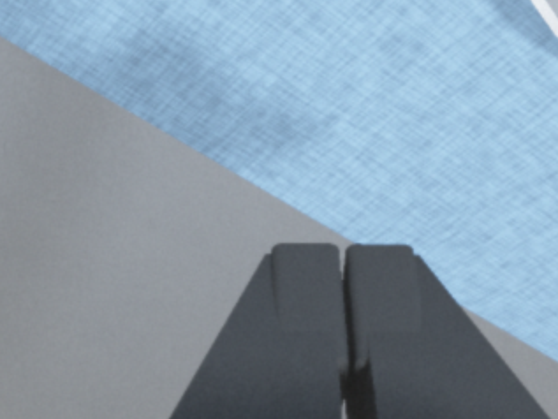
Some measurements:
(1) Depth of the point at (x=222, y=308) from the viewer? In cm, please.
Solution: 190.9 cm
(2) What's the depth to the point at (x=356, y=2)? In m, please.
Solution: 0.312 m
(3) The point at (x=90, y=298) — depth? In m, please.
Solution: 1.883 m
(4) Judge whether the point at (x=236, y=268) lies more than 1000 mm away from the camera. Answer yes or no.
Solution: yes
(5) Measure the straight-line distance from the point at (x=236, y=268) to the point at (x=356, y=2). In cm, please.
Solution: 151.5 cm
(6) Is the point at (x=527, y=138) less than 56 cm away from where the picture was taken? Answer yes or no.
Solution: yes
